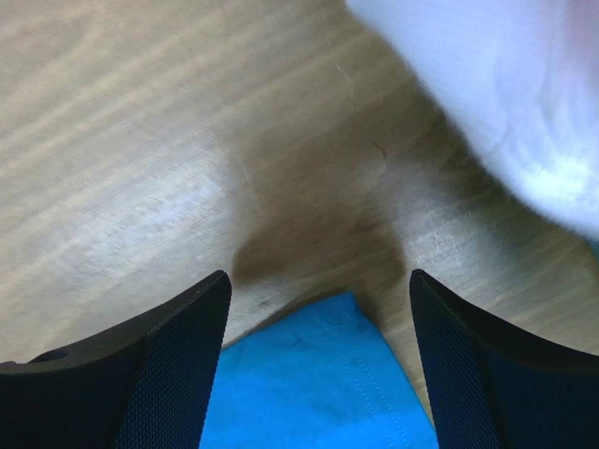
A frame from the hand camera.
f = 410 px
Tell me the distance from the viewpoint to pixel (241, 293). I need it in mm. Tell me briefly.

The distance from the camera to pixel (241, 293) is 165 mm.

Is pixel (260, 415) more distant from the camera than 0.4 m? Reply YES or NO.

NO

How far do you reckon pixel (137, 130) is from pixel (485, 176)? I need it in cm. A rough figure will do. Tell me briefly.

The distance separating pixel (137, 130) and pixel (485, 176) is roughly 13 cm.

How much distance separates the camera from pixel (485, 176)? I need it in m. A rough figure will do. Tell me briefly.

The camera is separated from pixel (485, 176) by 0.15 m.

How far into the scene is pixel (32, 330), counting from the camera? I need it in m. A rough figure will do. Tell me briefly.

Along the camera's viewing axis, pixel (32, 330) is 0.17 m out.

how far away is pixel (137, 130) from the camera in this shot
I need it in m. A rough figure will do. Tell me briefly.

The camera is separated from pixel (137, 130) by 0.15 m.

